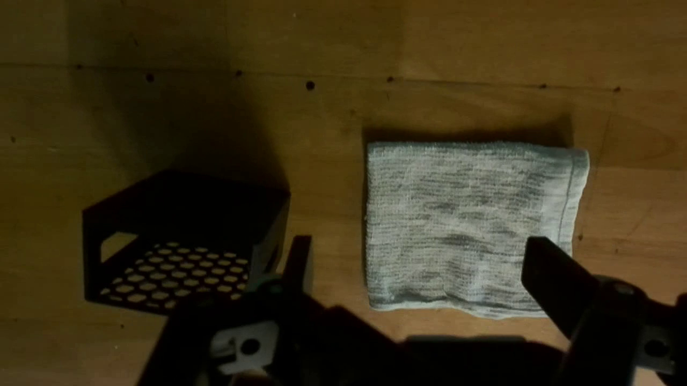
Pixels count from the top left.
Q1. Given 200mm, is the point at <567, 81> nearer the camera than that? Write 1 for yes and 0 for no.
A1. 0

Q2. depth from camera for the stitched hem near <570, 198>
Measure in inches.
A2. The camera is 15in from the stitched hem near <570, 198>.

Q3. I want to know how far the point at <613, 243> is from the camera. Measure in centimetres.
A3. Looks like 42cm.

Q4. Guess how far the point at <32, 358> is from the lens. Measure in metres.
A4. It's roughly 0.51m from the lens.

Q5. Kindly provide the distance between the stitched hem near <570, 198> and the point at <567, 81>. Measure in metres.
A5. Approximately 0.11m.

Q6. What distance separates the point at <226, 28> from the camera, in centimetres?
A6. That's 37cm.

